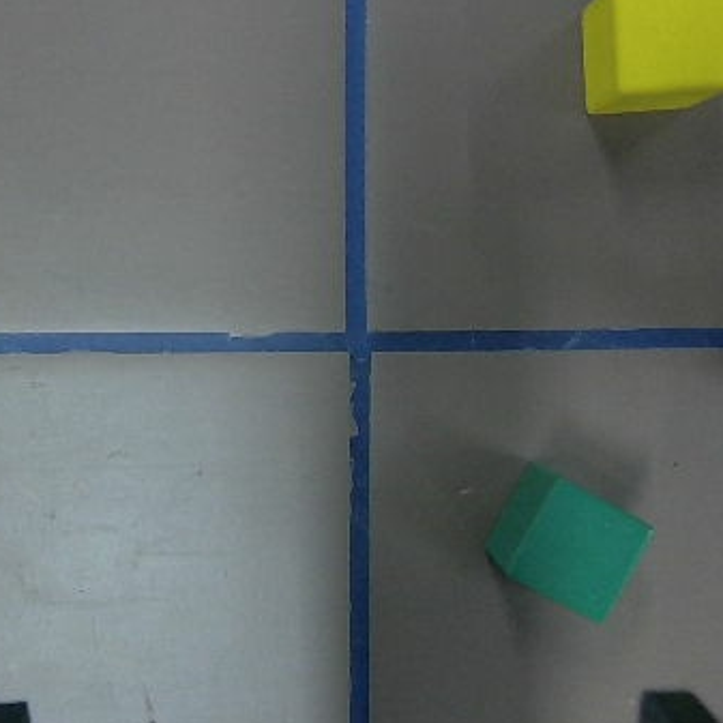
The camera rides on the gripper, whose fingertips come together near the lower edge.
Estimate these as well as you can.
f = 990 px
Q: Is the green cube located at [561, 541] on the left or right of the gripper as seen in the photo? Format: JSON
A: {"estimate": "right"}
Q: Distance between end-effector fingertips and the yellow cube located at [657, 31]? Give it in centimetres. Format: JSON
A: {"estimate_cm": 36.5}
Q: tcp to the green cube located at [561, 541] along the approach axis, how far
Give it in centimetres. Format: JSON
A: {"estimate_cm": 27.1}
